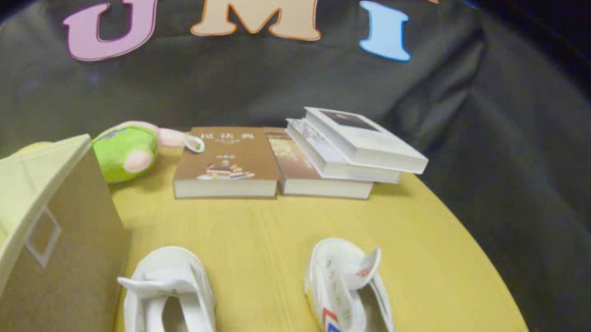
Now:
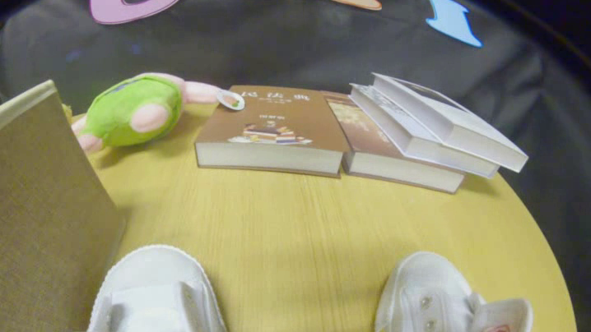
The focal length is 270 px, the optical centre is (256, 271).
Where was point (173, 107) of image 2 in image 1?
[152, 151]
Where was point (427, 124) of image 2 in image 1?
[341, 149]
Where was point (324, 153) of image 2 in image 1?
[264, 182]
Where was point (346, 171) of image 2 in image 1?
[280, 193]
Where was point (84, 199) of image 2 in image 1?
[110, 220]
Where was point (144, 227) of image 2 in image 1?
[143, 242]
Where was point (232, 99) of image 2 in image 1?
[195, 143]
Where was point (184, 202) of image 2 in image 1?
[170, 223]
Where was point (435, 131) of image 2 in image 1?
[345, 153]
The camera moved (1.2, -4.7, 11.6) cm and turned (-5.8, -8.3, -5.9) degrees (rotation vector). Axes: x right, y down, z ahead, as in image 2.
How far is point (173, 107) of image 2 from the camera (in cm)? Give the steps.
In image 1: (152, 151)
Lens distortion: too large to triangulate
Estimated depth ≈ 25.8 cm
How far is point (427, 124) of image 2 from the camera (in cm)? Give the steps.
In image 1: (341, 149)
Lens distortion: too large to triangulate
Estimated depth ≈ 24.9 cm
